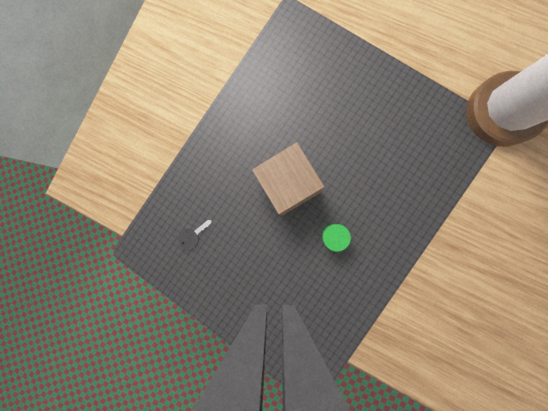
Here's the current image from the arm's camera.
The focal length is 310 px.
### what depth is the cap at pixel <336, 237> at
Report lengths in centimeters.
37.7 cm

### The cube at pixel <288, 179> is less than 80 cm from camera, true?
Yes

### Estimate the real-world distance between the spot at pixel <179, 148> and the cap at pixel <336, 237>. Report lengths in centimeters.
24.7 cm

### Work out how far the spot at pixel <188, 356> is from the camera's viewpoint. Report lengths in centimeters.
111.6 cm

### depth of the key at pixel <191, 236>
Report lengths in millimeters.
417 mm

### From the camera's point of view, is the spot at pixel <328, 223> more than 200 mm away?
Yes

